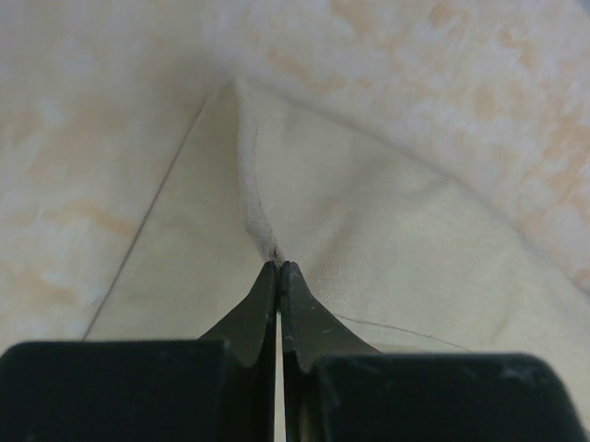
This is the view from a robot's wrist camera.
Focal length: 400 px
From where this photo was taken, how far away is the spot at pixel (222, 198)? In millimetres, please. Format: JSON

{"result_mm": 249}

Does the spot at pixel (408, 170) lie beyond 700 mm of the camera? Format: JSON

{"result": false}

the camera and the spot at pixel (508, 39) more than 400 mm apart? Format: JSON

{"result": false}

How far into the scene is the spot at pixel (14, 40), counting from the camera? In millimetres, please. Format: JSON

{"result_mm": 203}

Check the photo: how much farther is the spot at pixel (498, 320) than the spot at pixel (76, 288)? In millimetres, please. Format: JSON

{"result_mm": 93}

